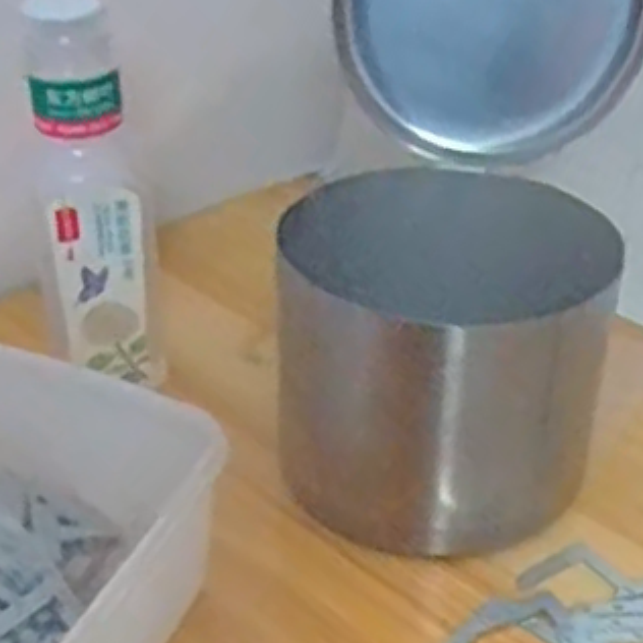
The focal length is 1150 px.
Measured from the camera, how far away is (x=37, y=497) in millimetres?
496

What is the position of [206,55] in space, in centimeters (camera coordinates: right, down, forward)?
(-6.7, -15.5, 67.8)

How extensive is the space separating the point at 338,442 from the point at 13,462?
0.467ft

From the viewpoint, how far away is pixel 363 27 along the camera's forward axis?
0.556 metres

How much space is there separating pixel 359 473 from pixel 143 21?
27.4 cm

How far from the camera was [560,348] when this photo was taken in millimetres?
458

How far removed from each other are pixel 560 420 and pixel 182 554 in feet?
0.551

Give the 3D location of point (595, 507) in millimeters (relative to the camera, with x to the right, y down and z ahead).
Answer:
(128, 87, 535)

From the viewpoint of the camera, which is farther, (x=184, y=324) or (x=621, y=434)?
(x=184, y=324)

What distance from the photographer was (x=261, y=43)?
711mm

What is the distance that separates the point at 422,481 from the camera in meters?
0.515

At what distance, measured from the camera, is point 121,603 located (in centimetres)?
39.4

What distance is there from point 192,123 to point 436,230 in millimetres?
241

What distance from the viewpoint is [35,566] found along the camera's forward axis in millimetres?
454

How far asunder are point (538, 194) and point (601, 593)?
0.593ft

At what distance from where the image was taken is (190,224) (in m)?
0.757

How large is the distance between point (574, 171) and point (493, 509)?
0.227 meters

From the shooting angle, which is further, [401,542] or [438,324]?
[401,542]

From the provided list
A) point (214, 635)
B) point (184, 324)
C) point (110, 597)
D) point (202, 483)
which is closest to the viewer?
point (110, 597)

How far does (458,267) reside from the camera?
0.495 meters

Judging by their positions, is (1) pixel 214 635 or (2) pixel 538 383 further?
(1) pixel 214 635

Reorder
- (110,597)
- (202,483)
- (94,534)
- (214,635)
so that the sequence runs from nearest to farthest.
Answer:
(110,597)
(202,483)
(94,534)
(214,635)

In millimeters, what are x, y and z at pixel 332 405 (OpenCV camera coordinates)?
(5, 36, 494)
